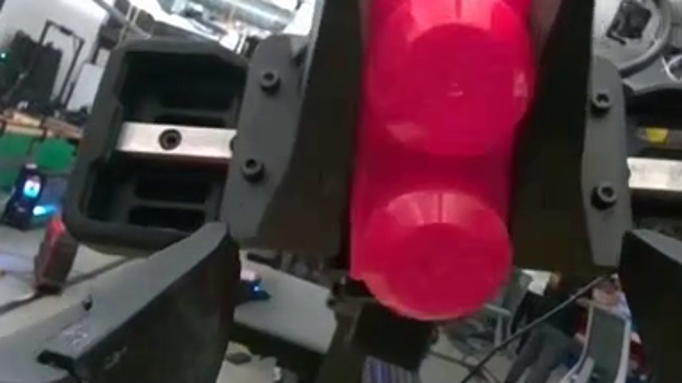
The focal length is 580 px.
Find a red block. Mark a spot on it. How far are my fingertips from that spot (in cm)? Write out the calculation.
Where the fingertips would meet: at (434, 265), depth ≈ 11.0 cm
Red block: at (438, 132), depth ≈ 9.7 cm
Forward = object depth - fingertip depth = 9.7 - 11.0 = -1.3 cm
Right of the fingertips ≈ 0.0 cm
Down from the fingertips ≈ -2.4 cm
Distance = sqrt(forward^2 + right^2 + down^2) = sqrt((-1.3)^2 + 0.0^2 + (-2.4)^2) = 2.7 cm
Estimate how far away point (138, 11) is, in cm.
513.4
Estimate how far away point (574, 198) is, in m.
0.111
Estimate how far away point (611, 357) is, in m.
3.453
